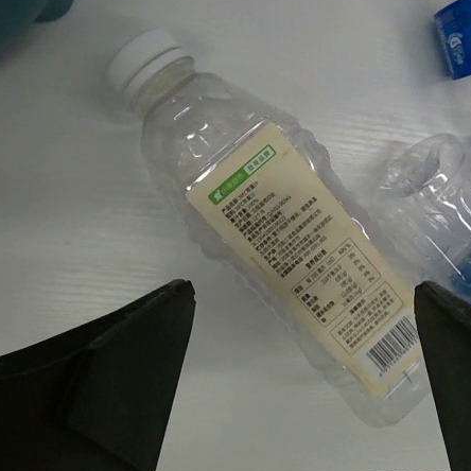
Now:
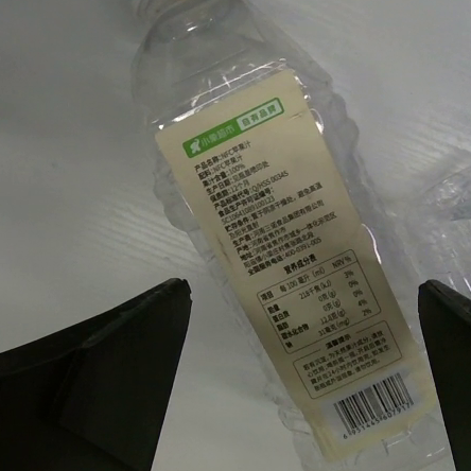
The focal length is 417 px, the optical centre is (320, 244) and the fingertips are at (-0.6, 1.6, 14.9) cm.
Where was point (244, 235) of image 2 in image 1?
[270, 250]
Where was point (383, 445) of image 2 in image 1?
[405, 375]
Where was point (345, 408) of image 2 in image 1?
[375, 354]
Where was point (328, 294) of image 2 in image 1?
[341, 274]
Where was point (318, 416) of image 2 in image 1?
[358, 366]
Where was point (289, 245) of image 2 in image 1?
[304, 248]
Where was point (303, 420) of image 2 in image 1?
[348, 373]
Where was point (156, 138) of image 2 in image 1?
[186, 197]
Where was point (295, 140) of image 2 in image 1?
[289, 171]
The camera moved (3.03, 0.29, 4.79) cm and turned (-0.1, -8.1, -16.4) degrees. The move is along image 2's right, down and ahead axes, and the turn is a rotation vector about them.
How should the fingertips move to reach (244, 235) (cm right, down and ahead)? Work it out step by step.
Match in image 1: (270, 250)
Lens distortion: small
Without the rotation = (270, 250) rotated by (0.1, 8.1, 16.4) degrees = (329, 243)
Disparity in x = 329 - 244 = 85 px
Pixels from centre = 329 - 320 = 9 px
Depth = (focal length * move right - pixels from centre * move ahead) / disparity = (417 * 3.03 - 9 * 4.79) / 85 = (1263.51 - 43.11) / 85 = 1220.4 / 85 = 14.4 cm
Right of the camera = (x - centre x) * depth / focal length = (244 - 320) * 14.4 / 417 = -2.6 cm
Down from the camera = (y - centre y) * depth / focal length = (235 - 244) * 14.4 / 417 = -0.3 cm
From the fingertips = (right, down, depth) - fingertips = (-2.6, -0.3, 14.4) - (-0.6, 1.6, 14.9) = (-2.0, -1.9, -0.5) cm
If I closed now, would that point be between the fingertips? maybe
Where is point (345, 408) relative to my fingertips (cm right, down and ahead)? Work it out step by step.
Match in image 1: (375, 354)
Lens distortion: small
Without the rotation = (375, 354) rotated by (0.1, 8.1, 16.4) degrees = (401, 376)
Disparity in x = 401 - 345 = 56 px
Pixels from centre = 401 - 320 = 81 px
Depth = (focal length * move right - pixels from centre * move ahead) / disparity = (417 * 3.03 - 81 * 4.79) / 56 = (1263.51 - 387.99) / 56 = 875.52 / 56 = 15.6 cm
Right of the camera = (x - centre x) * depth / focal length = (345 - 320) * 15.6 / 417 = 0.9 cm
Down from the camera = (y - centre y) * depth / focal length = (408 - 244) * 15.6 / 417 = 6.1 cm
From the fingertips = (right, down, depth) - fingertips = (0.9, 6.1, 15.6) - (-0.6, 1.6, 14.9) = (1.5, 4.5, 0.7) cm
If I closed now, would that point be between the fingertips? no
